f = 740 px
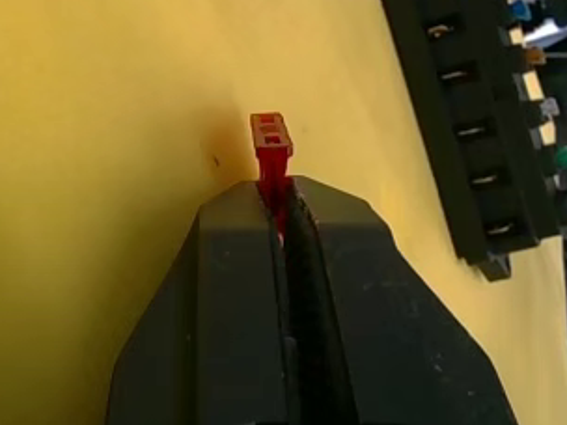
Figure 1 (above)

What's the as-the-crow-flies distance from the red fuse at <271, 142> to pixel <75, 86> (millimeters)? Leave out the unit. 28
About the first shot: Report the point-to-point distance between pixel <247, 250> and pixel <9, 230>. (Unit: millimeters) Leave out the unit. 24
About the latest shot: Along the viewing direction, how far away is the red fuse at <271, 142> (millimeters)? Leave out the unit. 99
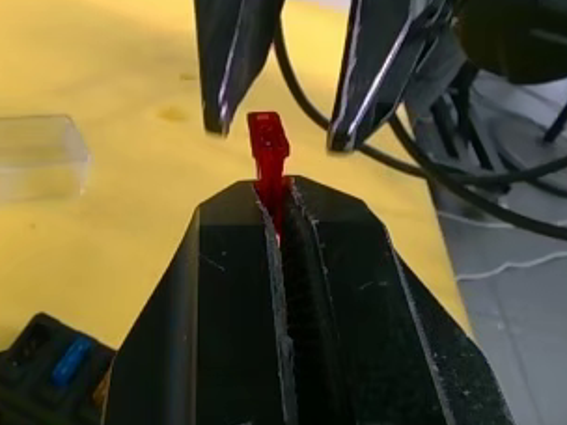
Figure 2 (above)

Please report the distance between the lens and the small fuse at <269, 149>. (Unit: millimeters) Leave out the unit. 95
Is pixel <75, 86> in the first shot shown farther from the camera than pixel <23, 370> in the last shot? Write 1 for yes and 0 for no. 0
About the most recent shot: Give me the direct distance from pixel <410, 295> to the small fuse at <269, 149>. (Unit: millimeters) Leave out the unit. 31
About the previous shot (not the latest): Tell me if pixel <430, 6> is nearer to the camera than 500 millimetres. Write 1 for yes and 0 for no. 1
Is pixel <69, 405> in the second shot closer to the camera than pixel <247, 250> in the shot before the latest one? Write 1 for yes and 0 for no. 0
